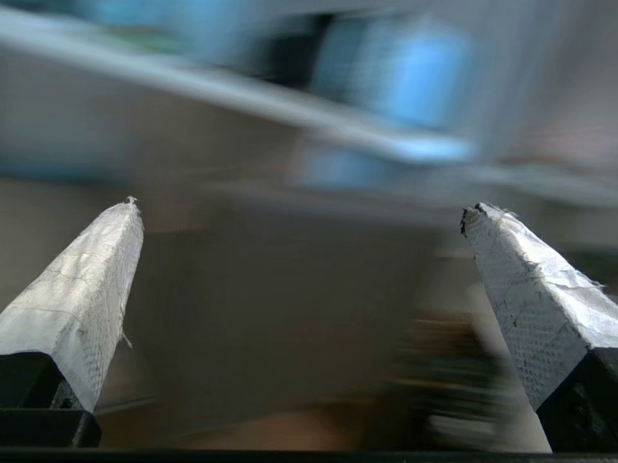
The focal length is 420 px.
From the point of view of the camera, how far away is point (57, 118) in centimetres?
216.5

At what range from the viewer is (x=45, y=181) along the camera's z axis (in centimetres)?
225.6

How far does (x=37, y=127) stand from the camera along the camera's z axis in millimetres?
2120

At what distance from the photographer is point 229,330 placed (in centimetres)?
37.4

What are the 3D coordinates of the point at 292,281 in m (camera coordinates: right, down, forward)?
(-0.016, 0.048, 0.399)

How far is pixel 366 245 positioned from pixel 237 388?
0.653ft

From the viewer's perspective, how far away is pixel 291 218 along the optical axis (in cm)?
36.4

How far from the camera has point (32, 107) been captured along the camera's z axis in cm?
206.4

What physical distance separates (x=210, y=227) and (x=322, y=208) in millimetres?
112

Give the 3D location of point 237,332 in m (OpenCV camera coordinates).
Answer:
(-0.066, 0.094, 0.380)

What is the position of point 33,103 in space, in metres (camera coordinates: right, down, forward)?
(-1.445, -0.672, 2.062)

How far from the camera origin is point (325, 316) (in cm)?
45.5

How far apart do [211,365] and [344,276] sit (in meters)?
0.16

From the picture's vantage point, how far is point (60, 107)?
84.67 inches

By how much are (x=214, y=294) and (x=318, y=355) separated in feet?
0.60

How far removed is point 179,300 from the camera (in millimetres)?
325
